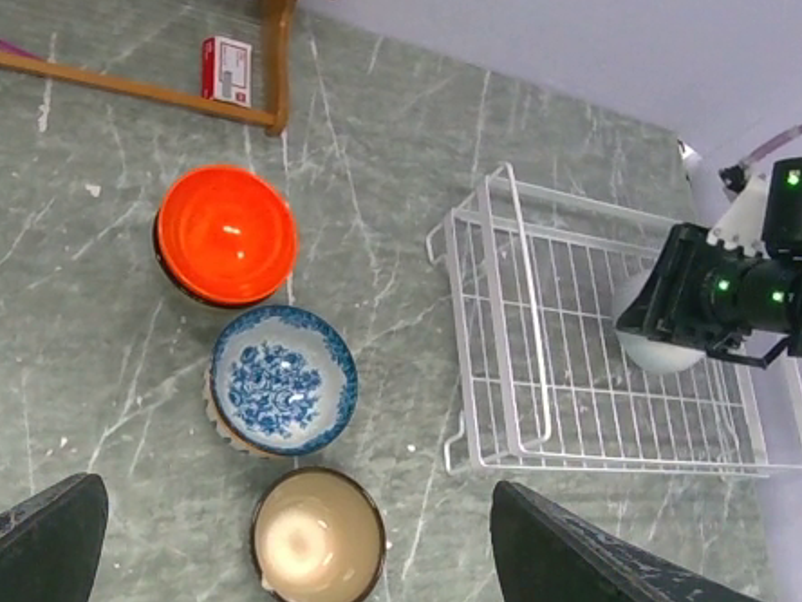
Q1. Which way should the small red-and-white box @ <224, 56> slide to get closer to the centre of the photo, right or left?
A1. right

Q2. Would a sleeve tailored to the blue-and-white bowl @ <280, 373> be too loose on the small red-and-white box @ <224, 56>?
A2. yes

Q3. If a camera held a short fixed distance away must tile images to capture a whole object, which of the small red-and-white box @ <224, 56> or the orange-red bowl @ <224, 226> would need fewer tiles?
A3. the small red-and-white box

